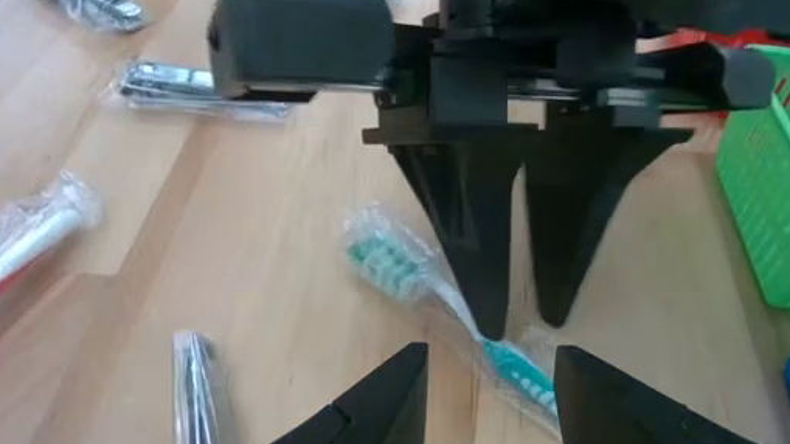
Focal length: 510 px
To bring the tool in line with the toothbrush at pixel x=390, y=266, nudge it left.
Measured along the approach axis, the fingertips are short of the toothbrush at pixel x=390, y=266 by 9 centimeters.
